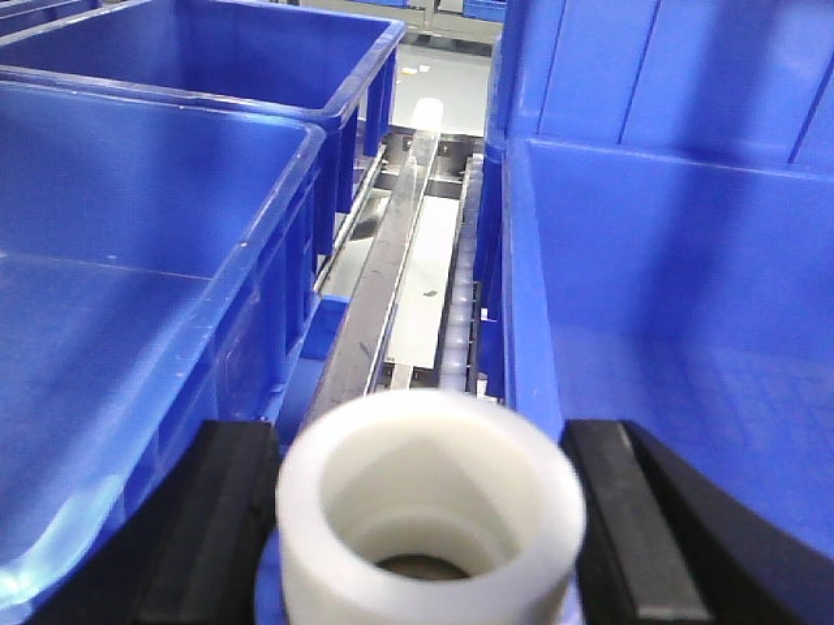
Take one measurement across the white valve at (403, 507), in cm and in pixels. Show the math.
Actual span ≈ 4.3 cm
Endpoints: (276, 507), (584, 507)
Span in the image = 584 - 276 = 308 px
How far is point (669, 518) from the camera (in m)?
0.088
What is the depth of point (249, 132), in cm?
48.7
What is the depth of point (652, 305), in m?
0.549
